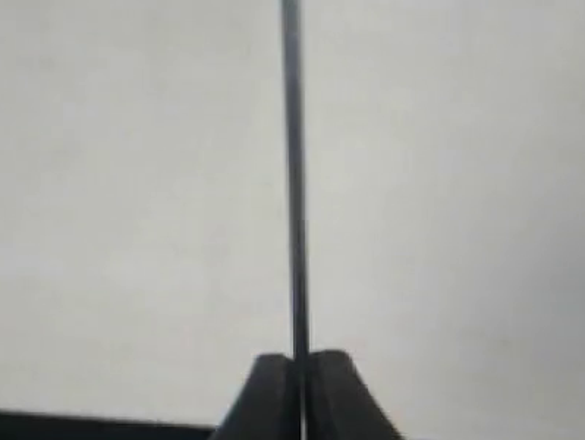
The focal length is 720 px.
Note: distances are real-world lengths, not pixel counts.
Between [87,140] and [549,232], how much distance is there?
12.6 cm

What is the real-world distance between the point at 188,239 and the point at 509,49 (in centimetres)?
9.6

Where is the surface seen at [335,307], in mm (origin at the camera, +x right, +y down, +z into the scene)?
(13, 26, 213)

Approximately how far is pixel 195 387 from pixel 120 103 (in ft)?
0.314

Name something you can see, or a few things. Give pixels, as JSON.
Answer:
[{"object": "skewer", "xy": [291, 112]}]

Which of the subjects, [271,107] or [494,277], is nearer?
[271,107]

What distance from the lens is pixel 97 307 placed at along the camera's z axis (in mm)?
204

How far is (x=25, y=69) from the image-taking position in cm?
17.1

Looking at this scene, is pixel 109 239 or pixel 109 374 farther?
pixel 109 374

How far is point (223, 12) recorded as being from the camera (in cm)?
16.9

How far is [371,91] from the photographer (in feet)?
0.581

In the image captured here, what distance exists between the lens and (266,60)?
17.6cm

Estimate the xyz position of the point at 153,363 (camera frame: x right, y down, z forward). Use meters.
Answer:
(-0.042, 0.043, 0.219)

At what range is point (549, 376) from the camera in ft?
0.763

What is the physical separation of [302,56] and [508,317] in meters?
0.102

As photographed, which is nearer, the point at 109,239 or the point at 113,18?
the point at 113,18

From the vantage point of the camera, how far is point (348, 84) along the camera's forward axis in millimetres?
176

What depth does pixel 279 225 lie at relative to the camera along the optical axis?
19.9 cm
